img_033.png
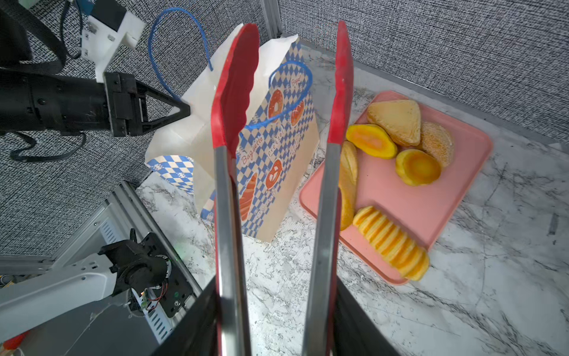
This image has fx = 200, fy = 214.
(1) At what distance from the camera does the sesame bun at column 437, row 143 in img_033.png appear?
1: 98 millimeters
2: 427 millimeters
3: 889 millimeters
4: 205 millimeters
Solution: 2
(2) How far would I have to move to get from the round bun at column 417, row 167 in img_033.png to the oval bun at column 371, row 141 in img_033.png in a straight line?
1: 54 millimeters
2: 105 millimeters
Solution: 2
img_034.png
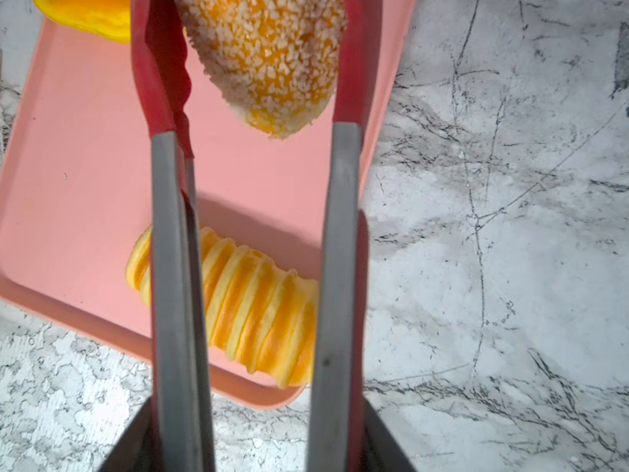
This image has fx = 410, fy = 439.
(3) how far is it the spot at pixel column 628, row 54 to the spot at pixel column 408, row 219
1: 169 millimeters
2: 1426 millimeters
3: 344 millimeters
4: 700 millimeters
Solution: 1
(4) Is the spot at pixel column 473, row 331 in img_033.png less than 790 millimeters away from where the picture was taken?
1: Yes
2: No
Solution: 1
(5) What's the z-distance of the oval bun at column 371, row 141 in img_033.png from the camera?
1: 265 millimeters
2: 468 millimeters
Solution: 2
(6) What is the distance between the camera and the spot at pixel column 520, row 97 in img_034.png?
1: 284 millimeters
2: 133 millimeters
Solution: 1
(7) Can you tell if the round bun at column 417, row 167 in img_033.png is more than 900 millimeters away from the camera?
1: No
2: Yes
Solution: 1
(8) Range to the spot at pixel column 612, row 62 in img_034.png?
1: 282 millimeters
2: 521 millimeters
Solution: 1
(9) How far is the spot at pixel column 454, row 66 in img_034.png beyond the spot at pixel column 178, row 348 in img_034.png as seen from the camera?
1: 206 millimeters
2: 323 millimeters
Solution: 1
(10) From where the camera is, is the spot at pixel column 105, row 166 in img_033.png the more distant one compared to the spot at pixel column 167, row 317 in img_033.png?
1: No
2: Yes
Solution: 2
